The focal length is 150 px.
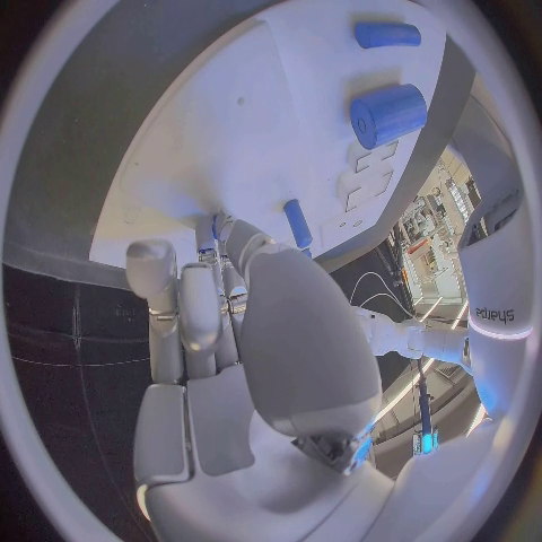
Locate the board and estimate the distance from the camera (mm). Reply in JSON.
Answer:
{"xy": [260, 136], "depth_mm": 90}

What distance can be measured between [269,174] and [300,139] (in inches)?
1.43

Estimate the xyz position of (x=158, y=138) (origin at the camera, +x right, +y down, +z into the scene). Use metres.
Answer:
(-0.064, -0.063, 0.064)

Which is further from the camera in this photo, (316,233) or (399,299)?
(399,299)

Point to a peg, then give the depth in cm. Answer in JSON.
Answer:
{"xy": [298, 224], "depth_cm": 13.7}

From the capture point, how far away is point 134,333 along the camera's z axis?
19.76 inches

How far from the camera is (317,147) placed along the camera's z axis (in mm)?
110

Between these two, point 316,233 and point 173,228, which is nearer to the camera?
point 173,228

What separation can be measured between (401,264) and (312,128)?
84.5cm

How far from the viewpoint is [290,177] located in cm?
13.4

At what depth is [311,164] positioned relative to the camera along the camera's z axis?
12.5 cm

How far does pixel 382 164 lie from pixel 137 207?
0.794 ft

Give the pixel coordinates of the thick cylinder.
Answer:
(387,113)

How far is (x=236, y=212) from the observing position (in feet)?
0.49

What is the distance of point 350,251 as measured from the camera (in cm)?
49.7

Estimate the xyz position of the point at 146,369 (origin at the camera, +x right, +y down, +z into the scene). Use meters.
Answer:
(-0.512, 0.342, 0.479)

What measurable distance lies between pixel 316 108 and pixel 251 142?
0.05 m

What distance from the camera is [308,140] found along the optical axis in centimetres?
10.3

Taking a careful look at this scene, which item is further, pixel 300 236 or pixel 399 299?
pixel 399 299

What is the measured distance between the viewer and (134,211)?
0.10 m
